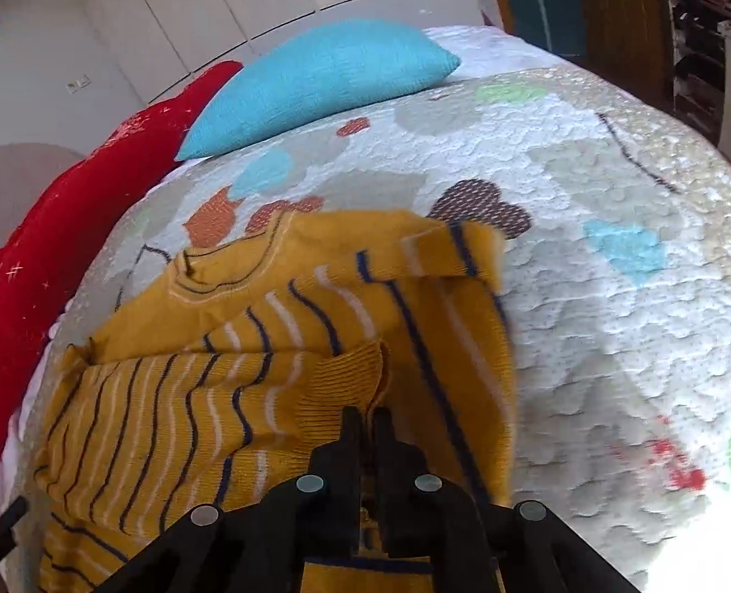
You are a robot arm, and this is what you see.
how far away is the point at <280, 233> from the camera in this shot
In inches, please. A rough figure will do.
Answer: 10 in
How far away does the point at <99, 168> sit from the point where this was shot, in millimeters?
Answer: 495 mm
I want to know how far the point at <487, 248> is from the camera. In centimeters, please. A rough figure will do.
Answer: 14 cm
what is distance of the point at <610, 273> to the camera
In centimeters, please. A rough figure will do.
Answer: 15 cm
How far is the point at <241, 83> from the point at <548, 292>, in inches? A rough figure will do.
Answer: 20 in
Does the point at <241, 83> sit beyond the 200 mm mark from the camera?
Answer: yep
